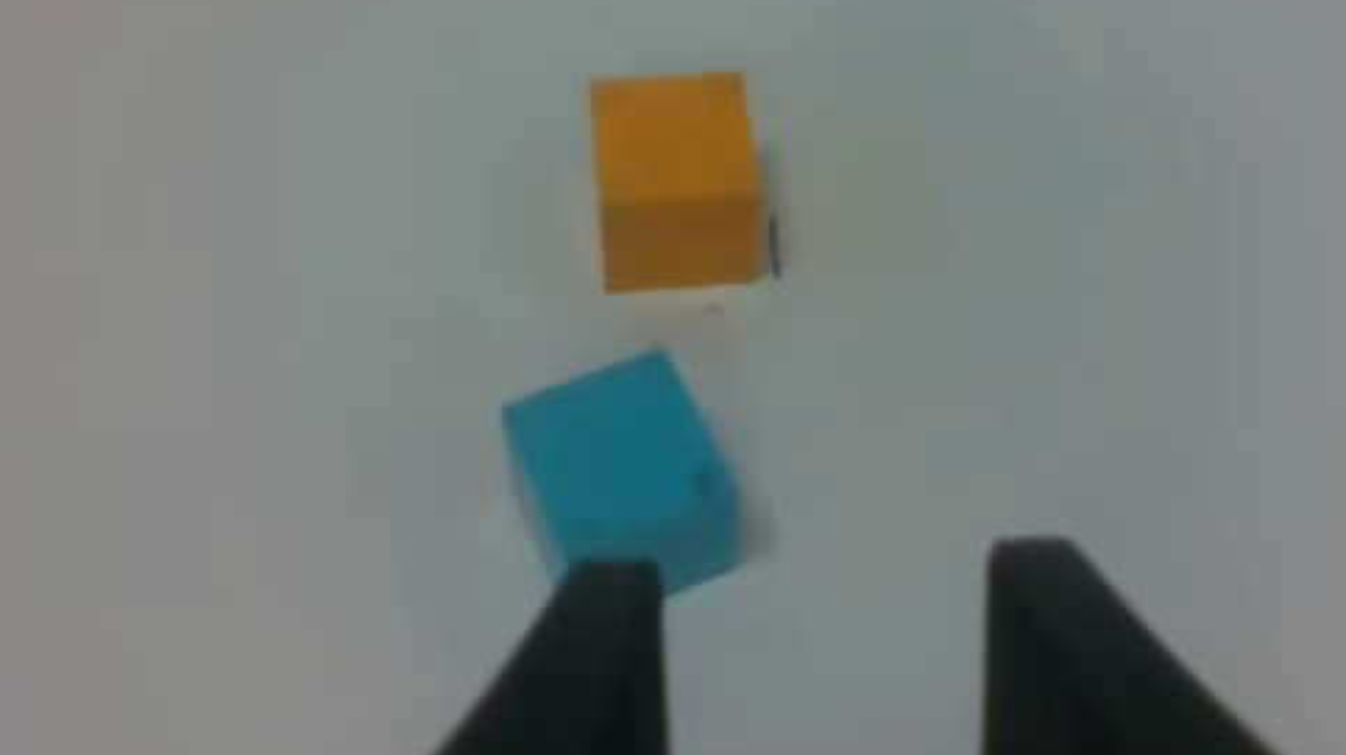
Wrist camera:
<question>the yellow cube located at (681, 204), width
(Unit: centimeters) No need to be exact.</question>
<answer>4 centimeters</answer>
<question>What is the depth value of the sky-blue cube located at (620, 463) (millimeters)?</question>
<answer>About 370 millimeters from the camera.</answer>
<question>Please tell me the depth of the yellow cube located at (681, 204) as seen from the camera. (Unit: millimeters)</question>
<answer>418 millimeters, roughly.</answer>
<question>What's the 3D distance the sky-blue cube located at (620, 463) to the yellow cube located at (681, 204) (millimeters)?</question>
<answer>About 75 millimeters.</answer>
